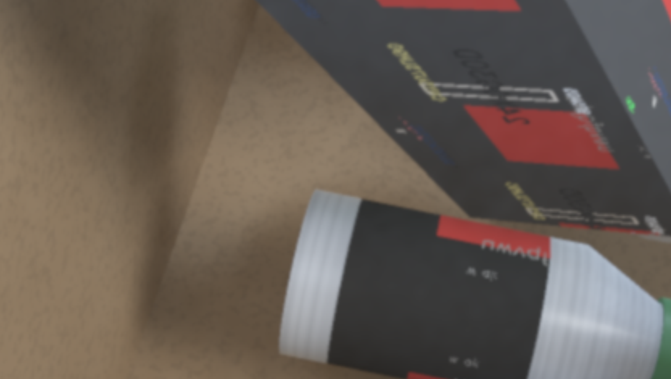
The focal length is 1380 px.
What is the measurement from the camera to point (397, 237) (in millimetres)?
422

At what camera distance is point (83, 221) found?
0.409 m

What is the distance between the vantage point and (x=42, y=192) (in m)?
0.370

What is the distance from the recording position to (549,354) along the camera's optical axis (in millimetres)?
413

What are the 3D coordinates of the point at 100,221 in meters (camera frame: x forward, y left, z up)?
(0.427, 0.071, -0.010)

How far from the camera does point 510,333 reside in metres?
0.413

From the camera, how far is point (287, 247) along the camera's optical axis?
1.725ft

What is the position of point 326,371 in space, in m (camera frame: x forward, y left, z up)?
(0.492, 0.003, -0.064)

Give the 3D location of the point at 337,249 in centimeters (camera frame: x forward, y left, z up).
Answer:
(41.9, -0.1, -1.8)

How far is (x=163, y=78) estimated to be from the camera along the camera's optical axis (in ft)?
1.541

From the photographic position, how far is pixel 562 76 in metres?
0.251

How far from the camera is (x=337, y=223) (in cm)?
42.4
